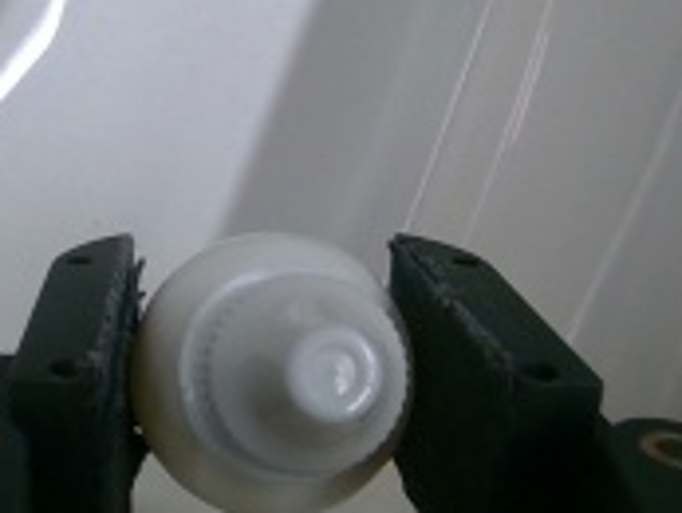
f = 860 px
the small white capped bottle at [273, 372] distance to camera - 3.0 in
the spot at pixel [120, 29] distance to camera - 8.3 in
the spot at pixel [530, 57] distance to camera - 9.1 in
